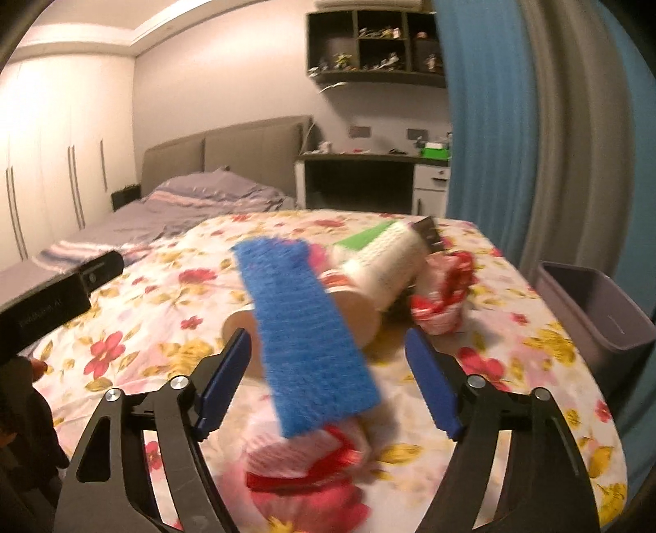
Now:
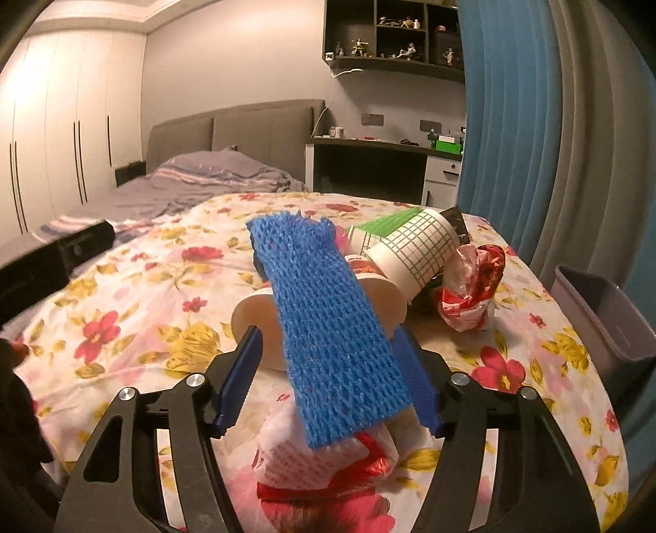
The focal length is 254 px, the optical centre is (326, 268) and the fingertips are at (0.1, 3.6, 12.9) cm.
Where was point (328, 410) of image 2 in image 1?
[299, 405]
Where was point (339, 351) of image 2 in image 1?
[310, 355]
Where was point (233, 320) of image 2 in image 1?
[223, 335]
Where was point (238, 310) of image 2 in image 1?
[227, 325]
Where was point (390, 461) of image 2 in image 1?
[360, 453]
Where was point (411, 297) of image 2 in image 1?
[386, 305]
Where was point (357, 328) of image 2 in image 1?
[328, 335]
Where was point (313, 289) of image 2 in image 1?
[289, 303]
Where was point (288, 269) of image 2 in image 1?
[267, 287]
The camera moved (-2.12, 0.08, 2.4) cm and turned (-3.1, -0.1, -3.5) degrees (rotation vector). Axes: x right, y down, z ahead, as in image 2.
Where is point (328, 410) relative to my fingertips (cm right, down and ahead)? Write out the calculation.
Same point in image 1: (299, 405)
Lens distortion: too large to triangulate
Estimated depth ≈ 11.3 cm
Right of the camera ≈ 0.1 cm
Down from the camera ≈ 7.1 cm
From the fingertips = (right, down, depth) - fingertips = (0.1, 7.1, 11.3) - (0.1, 3.6, 12.9) = (0.0, 3.5, -1.6) cm
If I closed now, would that point be between the fingertips? no
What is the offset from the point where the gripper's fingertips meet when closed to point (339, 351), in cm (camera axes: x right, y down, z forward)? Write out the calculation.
Same point in image 1: (310, 355)
Lens distortion: small
Without the rotation = (310, 355) rotated by (3.1, 0.1, 3.5) degrees = (306, 339)
Disparity in x = 306 - 339 = -33 px
Pixels from centre = 306 - 326 = -20 px
Depth = (focal length * move right - pixels from centre * move ahead) / disparity = (254 * (-2.12) - (-20) * 2.4) / (-33) = (-538.48 - (-48)) / (-33) = -490.48 / (-33) = 14.9 cm
Right of the camera ≈ 0.8 cm
Down from the camera ≈ 5.0 cm
From the fingertips = (right, down, depth) - fingertips = (0.8, 5.0, 14.9) - (0.1, 3.6, 12.9) = (0.7, 1.4, 2.0) cm
If I closed now, would that point be between the fingertips? maybe
